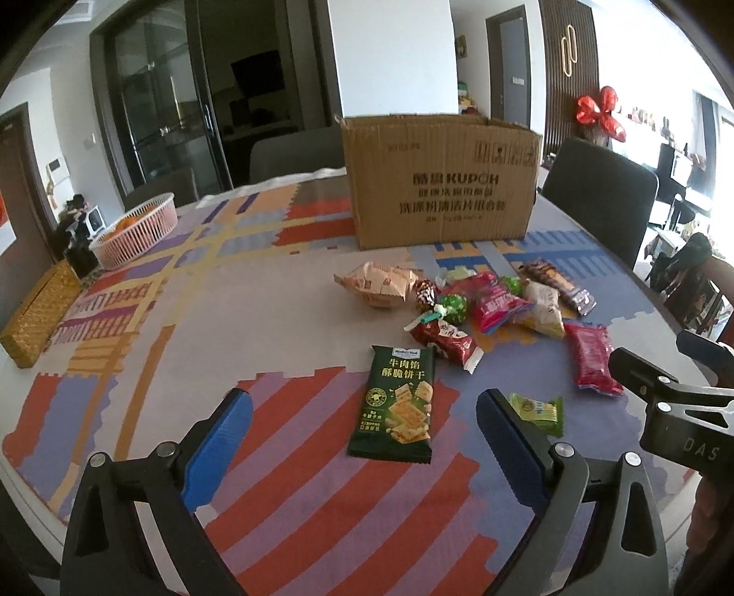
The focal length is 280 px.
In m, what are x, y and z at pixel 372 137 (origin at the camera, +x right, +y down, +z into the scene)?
(0.009, -0.170, 0.238)

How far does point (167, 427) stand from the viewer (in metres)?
0.18

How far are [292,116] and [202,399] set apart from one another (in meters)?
1.70

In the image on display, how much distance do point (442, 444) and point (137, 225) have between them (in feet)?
2.07

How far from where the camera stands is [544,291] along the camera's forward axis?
0.21 metres

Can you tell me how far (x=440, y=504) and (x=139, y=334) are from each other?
0.36 metres

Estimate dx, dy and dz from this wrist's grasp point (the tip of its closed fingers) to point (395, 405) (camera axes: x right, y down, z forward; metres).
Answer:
(0.021, 0.026, 0.046)

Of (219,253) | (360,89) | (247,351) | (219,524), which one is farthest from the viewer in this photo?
(360,89)

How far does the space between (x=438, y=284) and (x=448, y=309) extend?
2.34 inches

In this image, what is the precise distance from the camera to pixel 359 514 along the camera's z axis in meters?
0.13

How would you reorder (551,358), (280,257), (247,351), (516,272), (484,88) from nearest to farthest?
(551,358) < (247,351) < (516,272) < (280,257) < (484,88)

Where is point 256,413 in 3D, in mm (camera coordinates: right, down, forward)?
(-80, 76, 191)

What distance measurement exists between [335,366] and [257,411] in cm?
7.1

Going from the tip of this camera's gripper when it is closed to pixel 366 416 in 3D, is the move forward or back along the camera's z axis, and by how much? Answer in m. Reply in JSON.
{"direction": "forward", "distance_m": 0.044}

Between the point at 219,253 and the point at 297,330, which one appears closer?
the point at 297,330

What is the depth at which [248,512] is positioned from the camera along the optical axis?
0.14 m

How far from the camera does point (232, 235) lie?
42.9 cm

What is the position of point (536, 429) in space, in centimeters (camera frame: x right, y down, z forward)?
(5.5, 3.8, 7.2)

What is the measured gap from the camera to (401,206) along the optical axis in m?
0.29

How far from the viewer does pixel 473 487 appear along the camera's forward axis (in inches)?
5.40

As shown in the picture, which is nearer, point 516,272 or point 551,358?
point 551,358

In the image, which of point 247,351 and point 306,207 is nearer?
point 247,351

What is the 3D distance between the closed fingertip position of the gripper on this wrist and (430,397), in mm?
69

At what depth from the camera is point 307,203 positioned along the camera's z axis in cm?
48.9

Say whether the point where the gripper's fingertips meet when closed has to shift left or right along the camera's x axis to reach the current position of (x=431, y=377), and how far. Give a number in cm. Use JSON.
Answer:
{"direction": "right", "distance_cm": 4.8}

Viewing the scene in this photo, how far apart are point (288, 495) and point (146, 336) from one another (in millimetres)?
263

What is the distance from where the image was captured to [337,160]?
740 mm
